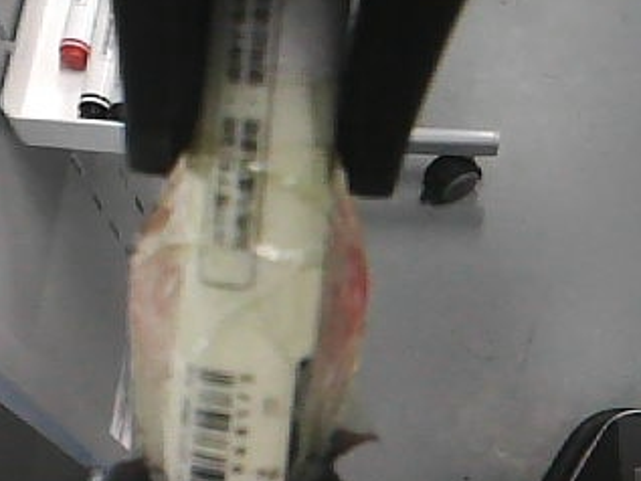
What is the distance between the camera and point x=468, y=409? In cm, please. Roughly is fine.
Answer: approx. 108 centimeters
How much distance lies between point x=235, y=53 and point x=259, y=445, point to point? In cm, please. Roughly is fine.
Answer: approx. 4 centimeters
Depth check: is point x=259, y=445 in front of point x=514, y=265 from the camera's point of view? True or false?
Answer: true
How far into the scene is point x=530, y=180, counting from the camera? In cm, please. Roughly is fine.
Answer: approx. 120 centimeters
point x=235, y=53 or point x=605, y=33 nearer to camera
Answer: point x=235, y=53
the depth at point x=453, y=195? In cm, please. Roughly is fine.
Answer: approx. 118 centimeters
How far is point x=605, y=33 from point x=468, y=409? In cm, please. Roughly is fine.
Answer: approx. 51 centimeters
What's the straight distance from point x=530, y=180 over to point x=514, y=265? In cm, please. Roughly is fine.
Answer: approx. 11 centimeters
